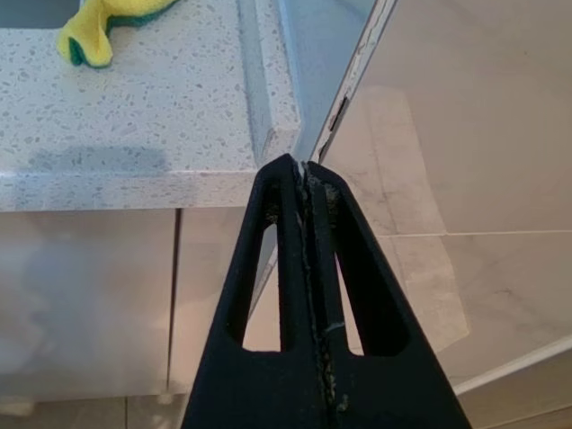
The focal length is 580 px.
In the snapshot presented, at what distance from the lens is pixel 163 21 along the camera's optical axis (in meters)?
0.330

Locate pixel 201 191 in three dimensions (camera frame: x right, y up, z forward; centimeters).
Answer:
(-4.4, 1.2, 29.7)

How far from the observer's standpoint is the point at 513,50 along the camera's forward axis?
189 mm

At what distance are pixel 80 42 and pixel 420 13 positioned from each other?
0.189 meters

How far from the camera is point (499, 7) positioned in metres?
0.172

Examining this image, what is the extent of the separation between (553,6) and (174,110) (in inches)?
7.46

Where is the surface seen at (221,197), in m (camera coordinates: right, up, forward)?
(-0.034, 0.009, 0.302)

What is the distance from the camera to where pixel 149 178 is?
0.936ft

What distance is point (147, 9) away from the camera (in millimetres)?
318

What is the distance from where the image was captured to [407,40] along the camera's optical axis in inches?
7.17

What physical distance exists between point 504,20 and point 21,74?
0.783 ft

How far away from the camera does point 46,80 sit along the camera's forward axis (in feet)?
0.973

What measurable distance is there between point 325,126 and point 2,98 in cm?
17.3

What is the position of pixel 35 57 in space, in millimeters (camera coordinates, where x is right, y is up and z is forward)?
(-136, 85, 302)

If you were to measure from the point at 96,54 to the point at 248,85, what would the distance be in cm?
8.2

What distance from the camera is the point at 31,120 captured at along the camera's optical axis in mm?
283

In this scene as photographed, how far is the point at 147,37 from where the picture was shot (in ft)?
1.055
